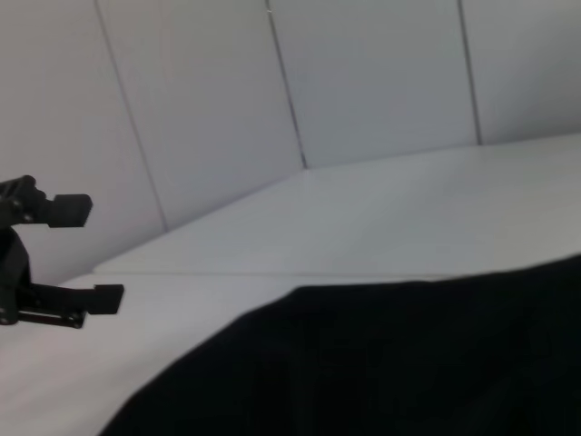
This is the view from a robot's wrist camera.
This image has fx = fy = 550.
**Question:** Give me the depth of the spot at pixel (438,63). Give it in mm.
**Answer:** The depth is 1011 millimeters.

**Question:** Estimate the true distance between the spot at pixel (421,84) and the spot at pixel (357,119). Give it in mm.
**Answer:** approx 161 millimeters

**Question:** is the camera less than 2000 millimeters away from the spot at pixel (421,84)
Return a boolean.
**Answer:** true

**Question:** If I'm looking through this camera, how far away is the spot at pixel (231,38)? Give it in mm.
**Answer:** It's about 1121 millimeters away.

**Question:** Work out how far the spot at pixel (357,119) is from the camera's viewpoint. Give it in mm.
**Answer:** Estimated at 1154 millimeters.

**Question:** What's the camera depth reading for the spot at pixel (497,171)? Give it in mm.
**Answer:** 806 millimeters, roughly.

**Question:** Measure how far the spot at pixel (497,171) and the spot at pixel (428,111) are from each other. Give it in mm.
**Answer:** Looks like 289 millimeters.

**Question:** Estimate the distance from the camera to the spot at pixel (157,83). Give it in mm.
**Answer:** Roughly 995 millimeters.

